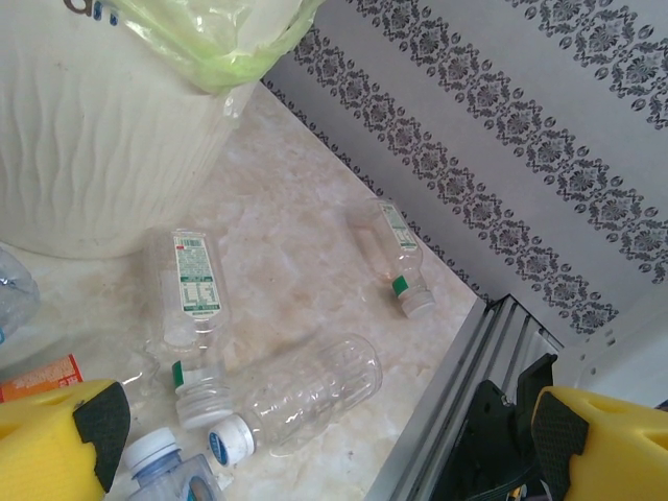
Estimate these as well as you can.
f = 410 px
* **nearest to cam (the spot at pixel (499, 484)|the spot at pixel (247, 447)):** The spot at pixel (247, 447)
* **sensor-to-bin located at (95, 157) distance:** 26.6 centimeters
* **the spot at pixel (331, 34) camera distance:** 68.6 centimeters
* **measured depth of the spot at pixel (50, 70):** 21.6 centimeters
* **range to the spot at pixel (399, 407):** 43.5 centimeters
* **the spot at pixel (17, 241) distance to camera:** 32.9 centimeters
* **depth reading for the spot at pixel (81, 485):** 7.7 centimeters
